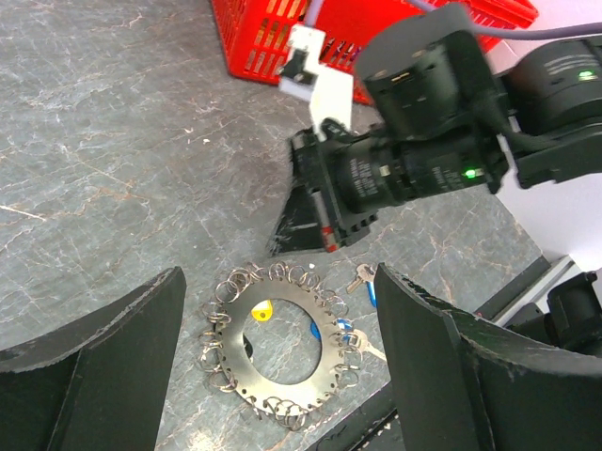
- remaining fingertip advance to the yellow tag: 0.117m
- the key at 362,343 camera depth: 0.444m
- the yellow tag left or right of hand: left
- the key at 362,343 side relative to gripper (left/right): right
